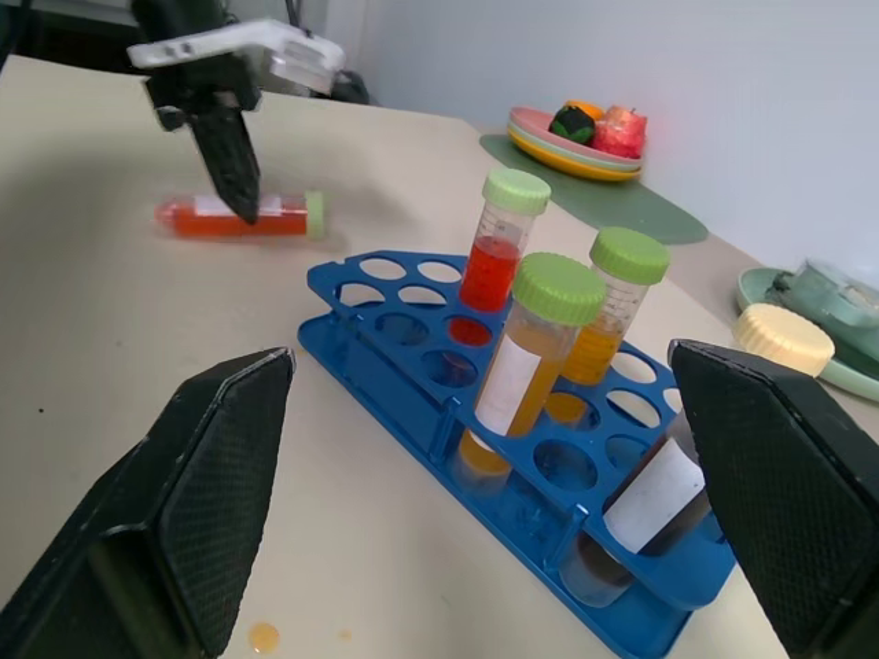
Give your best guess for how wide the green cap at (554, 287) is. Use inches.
1.3 in
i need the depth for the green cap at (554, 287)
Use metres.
0.202 m
